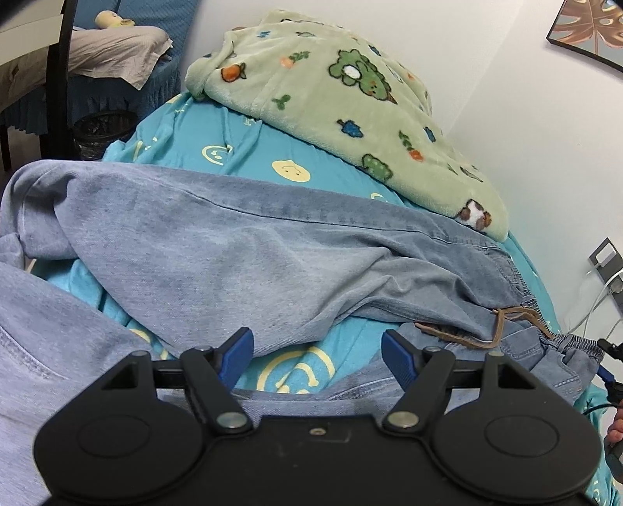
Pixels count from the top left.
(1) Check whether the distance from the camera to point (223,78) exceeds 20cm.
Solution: Yes
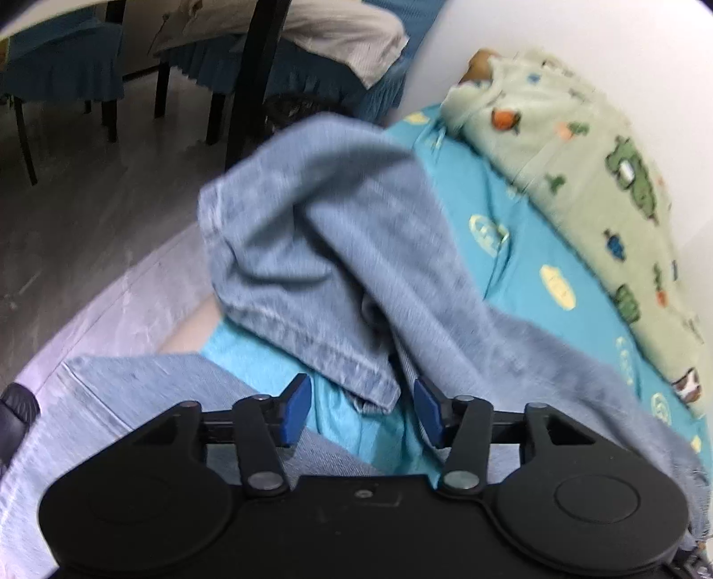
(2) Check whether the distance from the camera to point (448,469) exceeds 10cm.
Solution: No
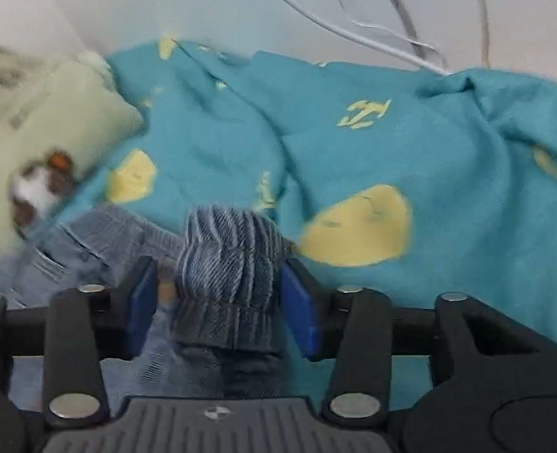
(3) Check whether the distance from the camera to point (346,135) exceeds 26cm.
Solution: Yes
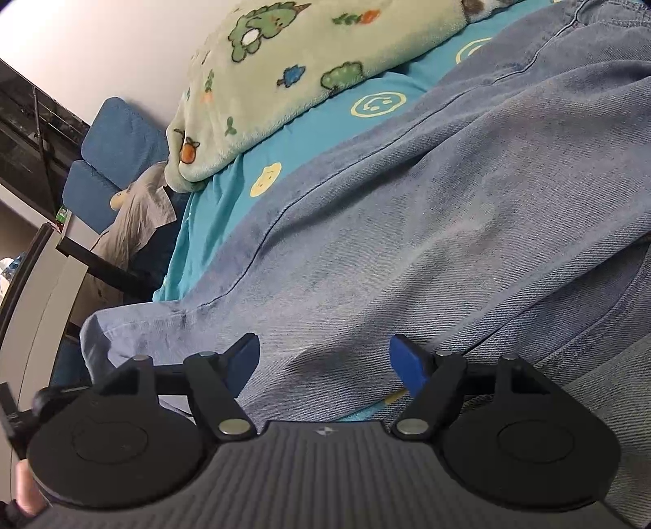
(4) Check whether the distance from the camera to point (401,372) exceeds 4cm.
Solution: Yes
